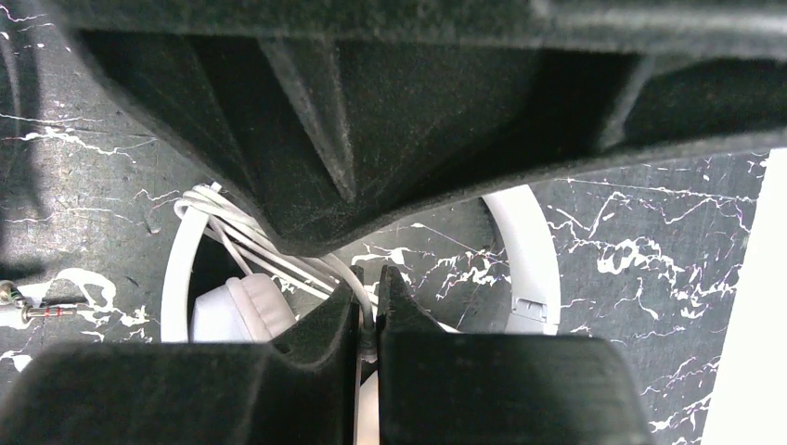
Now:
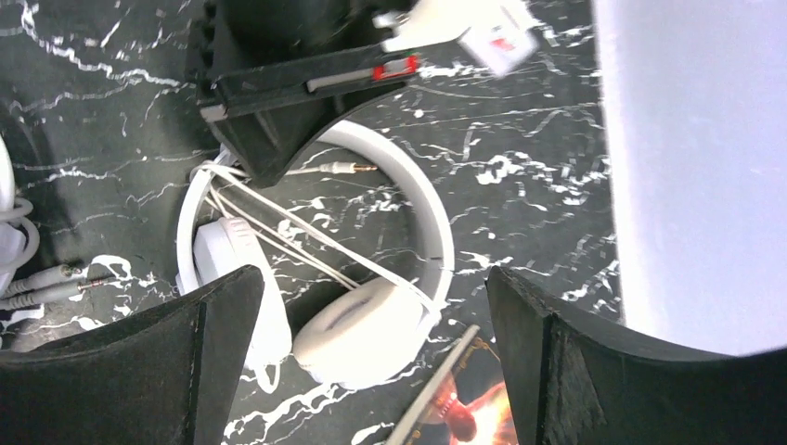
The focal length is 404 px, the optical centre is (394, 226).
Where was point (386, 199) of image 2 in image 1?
[484, 268]
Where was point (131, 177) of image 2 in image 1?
[150, 162]
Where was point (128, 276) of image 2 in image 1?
[108, 306]
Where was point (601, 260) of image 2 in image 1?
[696, 389]
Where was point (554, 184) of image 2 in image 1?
[676, 288]
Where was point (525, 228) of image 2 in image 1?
[629, 336]
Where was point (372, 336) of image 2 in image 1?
out of view
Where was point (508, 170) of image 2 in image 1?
[633, 260]
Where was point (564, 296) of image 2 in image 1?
[647, 426]
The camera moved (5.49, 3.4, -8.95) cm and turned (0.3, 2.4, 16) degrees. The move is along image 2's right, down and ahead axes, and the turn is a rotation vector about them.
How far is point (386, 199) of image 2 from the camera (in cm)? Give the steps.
In image 1: (484, 268)
Lens distortion: small
Corrected for the turn = (484, 268) rotated by (-0.3, -2.4, -16) degrees = (475, 246)
Parallax in x = 475 - 386 = 89 px
Pixels from centre = 475 - 394 = 81 px
Depth = (focal length · move right - pixels from centre · move ahead) / parallax = (404 · 5.49 - 81 · (-8.95)) / 89 = (2217.96 - (-724.95)) / 89 = 2942.91 / 89 = 33.1 cm
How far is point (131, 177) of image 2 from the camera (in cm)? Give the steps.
In image 1: (150, 162)
Lens distortion: small
Corrected for the turn = (150, 162) rotated by (-0.3, -2.4, -16) degrees = (118, 236)
Parallax in y = 236 - 177 = 59 px
Pixels from centre = 236 - 226 = 10 px
Depth = (focal length · move down - pixels from centre · move ahead) / parallax = (404 · 3.4 - 10 · (-8.95)) / 59 = (1373.6 - (-89.5)) / 59 = 1463.1 / 59 = 24.8 cm
